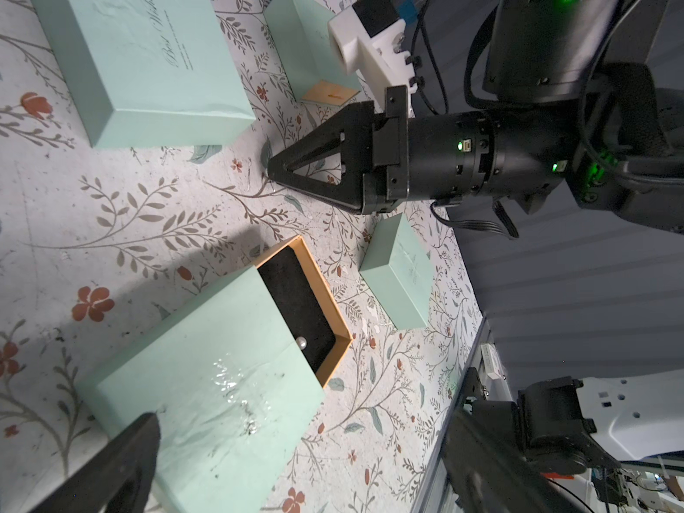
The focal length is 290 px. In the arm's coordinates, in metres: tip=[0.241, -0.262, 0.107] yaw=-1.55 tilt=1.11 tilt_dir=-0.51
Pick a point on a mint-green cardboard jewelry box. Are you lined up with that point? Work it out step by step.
Mint-green cardboard jewelry box: pixel (200, 375)
Where the gripper would land if lowered vertically: (214, 419)
Gap right in the picture ≈ -0.010 m
Gap up in the picture ≈ 0.017 m
Picture right, in the arm's axes = (cos(yaw), sin(yaw)) = (cos(-1.55), sin(-1.55)) = (0.021, -1.000)
Picture up, in the arm's axes = (-sin(yaw), cos(yaw)) = (1.000, 0.021)
Move = gap right · picture right + gap up · picture up = -0.010 · (0.021, -1.000) + 0.017 · (1.000, 0.021) = (0.017, 0.010) m
New position = tip + move = (0.241, -0.262) + (0.017, 0.010) = (0.258, -0.252) m
Length of the move = √(0.017² + 0.010²) = 0.01972 m
Lined up (within 0.02 m)? 0.01972 < 0.02, so yes
